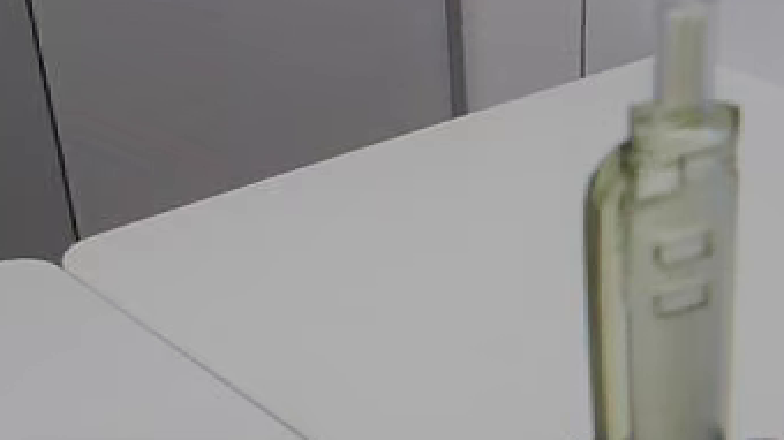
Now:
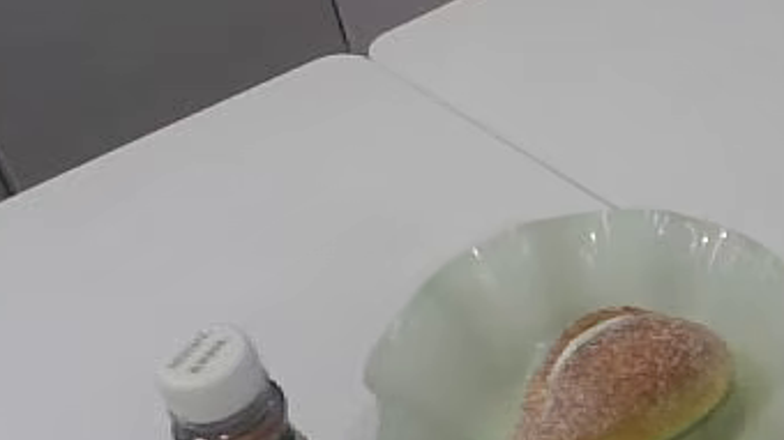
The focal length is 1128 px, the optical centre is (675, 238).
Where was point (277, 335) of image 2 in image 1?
out of view
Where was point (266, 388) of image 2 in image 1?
out of view
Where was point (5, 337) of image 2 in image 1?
out of view
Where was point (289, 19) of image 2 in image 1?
[11, 221]
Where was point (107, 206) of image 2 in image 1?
out of view
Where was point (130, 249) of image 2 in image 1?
out of view
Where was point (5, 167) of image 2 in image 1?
out of view
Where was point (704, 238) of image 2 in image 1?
out of view
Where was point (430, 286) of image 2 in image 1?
out of view
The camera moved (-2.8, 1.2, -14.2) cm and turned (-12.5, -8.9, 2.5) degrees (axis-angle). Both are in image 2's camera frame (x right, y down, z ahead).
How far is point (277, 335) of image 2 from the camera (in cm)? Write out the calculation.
Same point in image 1: out of view, so can't triangulate
Depth by eye ~ 63.6 cm
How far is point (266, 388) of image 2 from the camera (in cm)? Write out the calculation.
Same point in image 1: out of view, so can't triangulate
Depth by eye ~ 39.3 cm
